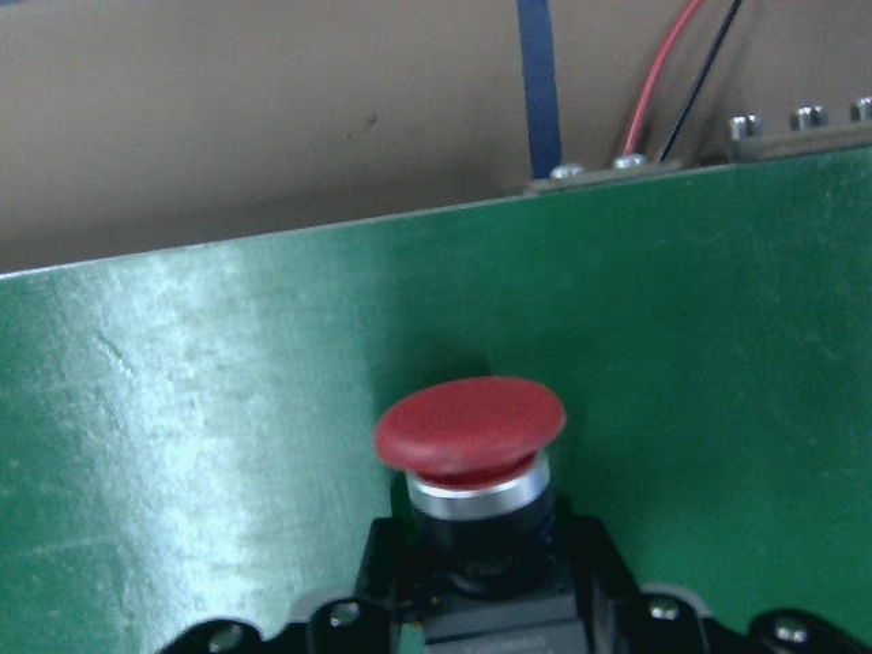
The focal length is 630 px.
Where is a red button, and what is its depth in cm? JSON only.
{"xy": [473, 432], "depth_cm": 12.9}
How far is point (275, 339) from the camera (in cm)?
15.3
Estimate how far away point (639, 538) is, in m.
0.16
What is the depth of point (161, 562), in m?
0.17
